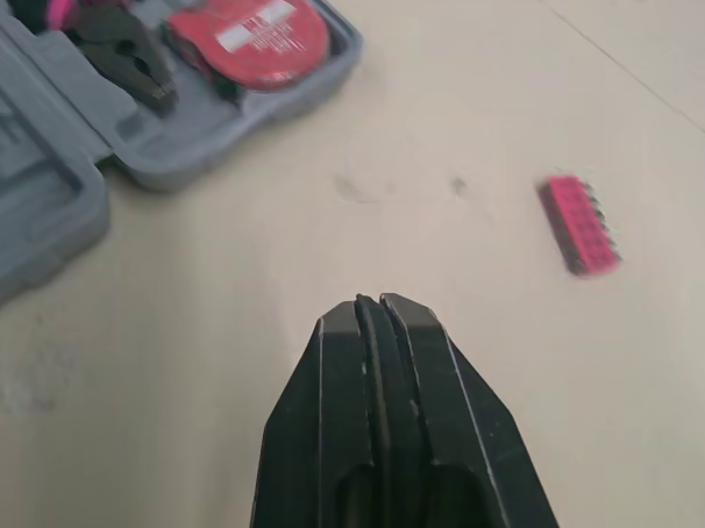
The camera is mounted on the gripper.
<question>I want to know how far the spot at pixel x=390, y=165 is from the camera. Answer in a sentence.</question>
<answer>In this image, the depth of the spot at pixel x=390, y=165 is roughly 20.6 centimetres.</answer>
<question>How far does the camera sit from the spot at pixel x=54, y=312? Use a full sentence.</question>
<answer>The camera's distance to the spot at pixel x=54, y=312 comes out to 15.3 centimetres.</answer>
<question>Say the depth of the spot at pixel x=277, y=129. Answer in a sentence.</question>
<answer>From the viewpoint of this photo, the spot at pixel x=277, y=129 is 20.0 centimetres away.</answer>
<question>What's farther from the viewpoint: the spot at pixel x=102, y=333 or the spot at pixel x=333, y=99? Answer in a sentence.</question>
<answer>Out of the spot at pixel x=102, y=333 and the spot at pixel x=333, y=99, the one further from the camera is the spot at pixel x=333, y=99.</answer>
